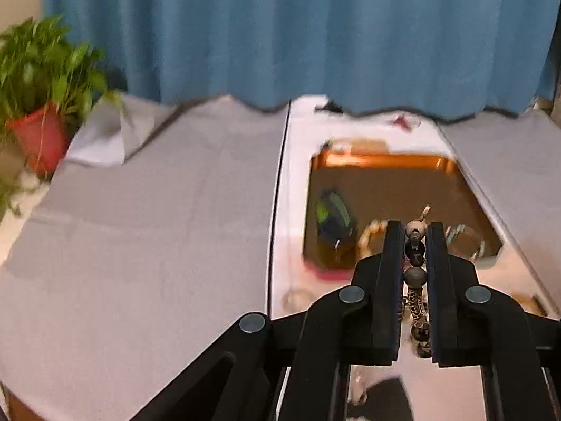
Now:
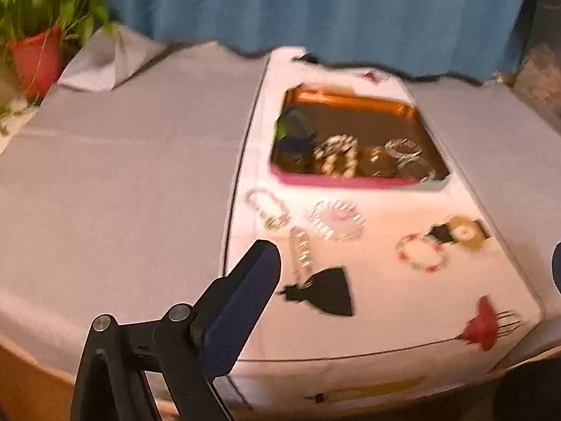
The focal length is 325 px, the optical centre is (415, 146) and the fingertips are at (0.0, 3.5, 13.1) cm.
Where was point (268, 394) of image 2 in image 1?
out of view
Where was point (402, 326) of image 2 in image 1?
out of view
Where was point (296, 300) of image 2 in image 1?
[352, 418]
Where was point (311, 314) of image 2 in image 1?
out of view
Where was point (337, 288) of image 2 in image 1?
[395, 401]
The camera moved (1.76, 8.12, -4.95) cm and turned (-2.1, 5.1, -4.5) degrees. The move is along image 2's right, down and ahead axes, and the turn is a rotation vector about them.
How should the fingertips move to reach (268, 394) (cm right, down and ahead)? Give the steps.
Same point in image 1: out of view, so can't triangulate
Depth ~ 21.9 cm
Right of the camera ~ -14.1 cm
Down from the camera ~ 23.6 cm
Offset = (right, down, depth) - fingertips = (-14.1, 23.6, 21.9) - (0.0, 3.5, 13.1) = (-14.1, 20.1, 8.8) cm
Between the fingers? no
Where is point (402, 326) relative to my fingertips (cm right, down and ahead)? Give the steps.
Same point in image 1: out of view, so can't triangulate
Depth ~ 26.3 cm
Right of the camera ~ -1.2 cm
Down from the camera ~ 16.3 cm
Offset = (right, down, depth) - fingertips = (-1.2, 16.3, 26.3) - (0.0, 3.5, 13.1) = (-1.2, 12.8, 13.2) cm
Between the fingers? no
